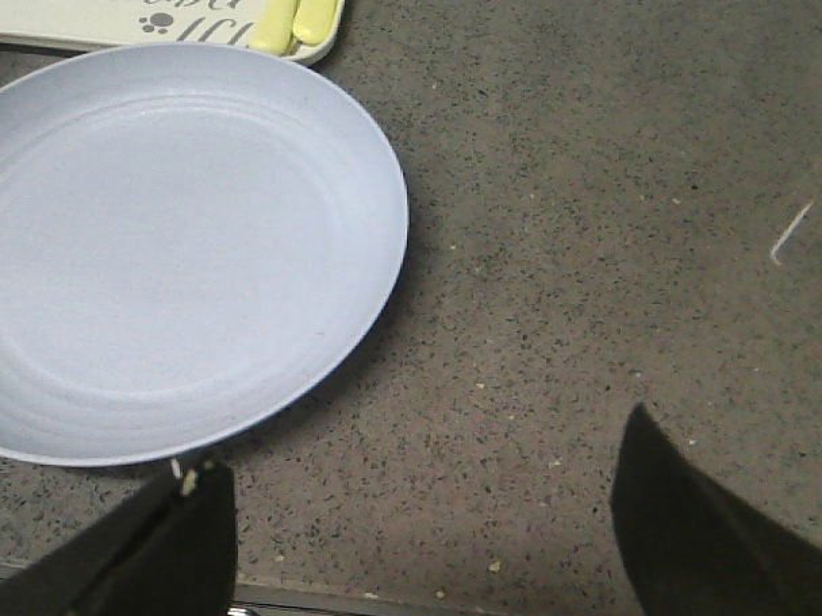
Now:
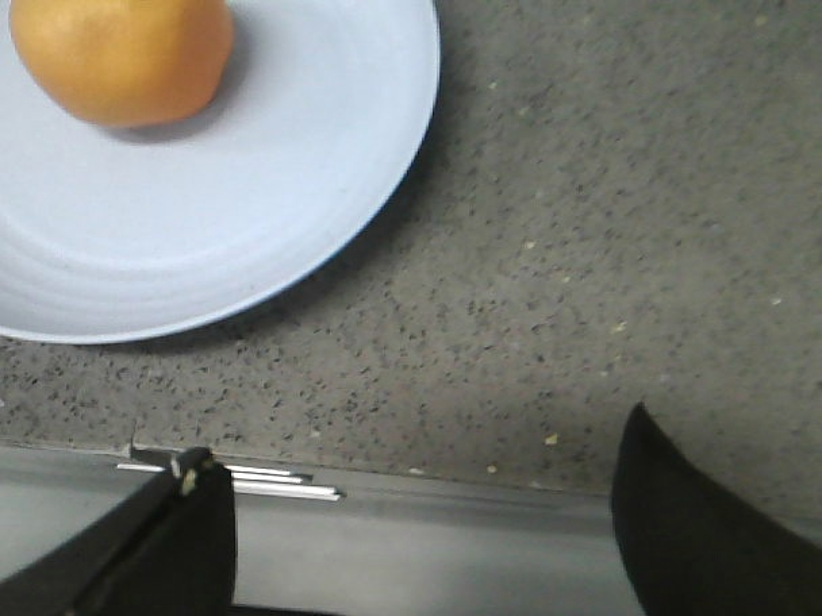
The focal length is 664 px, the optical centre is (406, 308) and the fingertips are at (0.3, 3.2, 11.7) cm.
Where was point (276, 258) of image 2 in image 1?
[257, 392]
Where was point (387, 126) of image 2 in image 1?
[362, 278]
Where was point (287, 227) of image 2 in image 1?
[268, 365]
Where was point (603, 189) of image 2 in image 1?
[544, 339]
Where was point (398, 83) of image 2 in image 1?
[373, 242]
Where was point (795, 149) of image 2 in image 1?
[706, 310]
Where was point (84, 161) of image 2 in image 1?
[91, 302]
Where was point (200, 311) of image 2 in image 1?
[184, 439]
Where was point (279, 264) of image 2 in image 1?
[259, 397]
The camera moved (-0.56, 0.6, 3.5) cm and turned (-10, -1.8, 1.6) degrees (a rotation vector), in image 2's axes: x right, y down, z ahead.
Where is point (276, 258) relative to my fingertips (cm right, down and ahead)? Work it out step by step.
Same point in image 1: (257, 392)
Lens distortion: small
With the camera's turn undone = (257, 392) rotated by (10, 1.8, -1.6) degrees = (281, 279)
Disparity in y = 279 - 258 = 21 px
Pixels from centre = 279 - 308 = -29 px
Depth = (focal length * move down - pixels from centre * move ahead) / disparity = (664 * 0.6 - (-29) * 3.5) / 21 = (398.4 - (-101.5)) / 21 = 499.9 / 21 = 23.8 cm
Right of the camera = (x - centre x) * depth / focal length = (276 - 406) * 23.8 / 664 = -4.7 cm
Down from the camera = (y - centre y) * depth / focal length = (258 - 308) * 23.8 / 664 = -1.8 cm
From the fingertips = (right, down, depth) - fingertips = (-4.7, -1.8, 23.8) - (0.3, 3.2, 11.7) = (-5.0, -5.0, 12.1) cm
Between the fingers? no
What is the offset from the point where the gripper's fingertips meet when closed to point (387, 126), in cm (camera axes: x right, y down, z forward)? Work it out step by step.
Same point in image 1: (362, 278)
Lens distortion: small
With the camera's turn undone = (362, 278) rotated by (10, 1.8, -1.6) degrees = (380, 161)
Disparity in y = 161 - 126 = 35 px
Pixels from centre = 161 - 308 = -147 px
Depth = (focal length * move down - pixels from centre * move ahead) / disparity = (664 * 0.6 - (-147) * 3.5) / 35 = (398.4 - (-514.5)) / 35 = 912.9 / 35 = 26.1 cm
Right of the camera = (x - centre x) * depth / focal length = (387 - 406) * 26.1 / 664 = -0.7 cm
Down from the camera = (y - centre y) * depth / focal length = (126 - 308) * 26.1 / 664 = -7.2 cm
From the fingertips = (right, down, depth) - fingertips = (-0.7, -7.2, 26.1) - (0.3, 3.2, 11.7) = (-1.0, -10.4, 14.4) cm
Between the fingers? no
